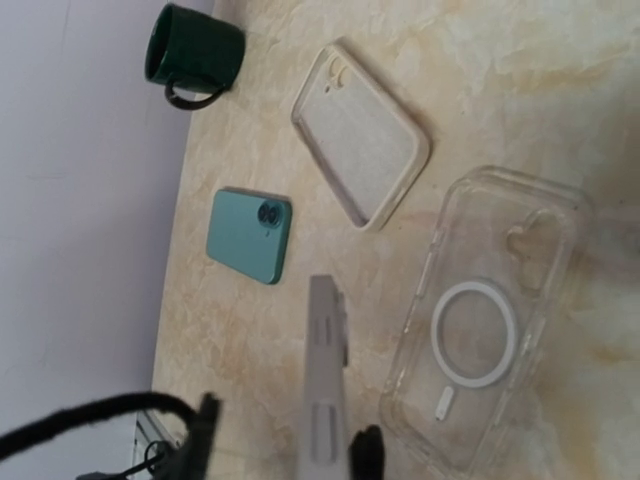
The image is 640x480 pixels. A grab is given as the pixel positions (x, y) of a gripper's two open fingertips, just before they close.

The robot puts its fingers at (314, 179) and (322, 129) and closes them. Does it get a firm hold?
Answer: No

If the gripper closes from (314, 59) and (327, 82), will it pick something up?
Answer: Yes

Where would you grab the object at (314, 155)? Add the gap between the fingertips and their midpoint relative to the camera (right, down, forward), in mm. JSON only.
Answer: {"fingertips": [[367, 111], [408, 80]], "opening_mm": 41, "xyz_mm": [48, -95, 327]}

